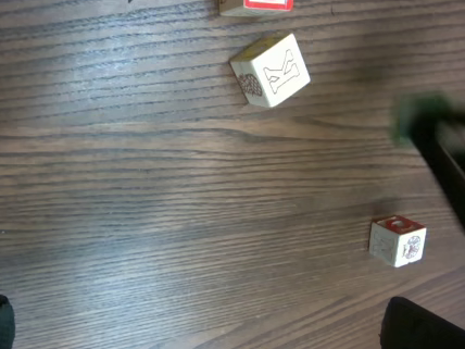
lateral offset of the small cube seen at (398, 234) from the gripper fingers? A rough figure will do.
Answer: right 17 centimeters
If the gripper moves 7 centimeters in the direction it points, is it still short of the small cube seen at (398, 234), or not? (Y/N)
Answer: Y
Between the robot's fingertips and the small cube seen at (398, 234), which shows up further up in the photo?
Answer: the small cube seen at (398, 234)
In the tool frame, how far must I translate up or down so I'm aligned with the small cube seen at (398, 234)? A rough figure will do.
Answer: down 8 centimeters
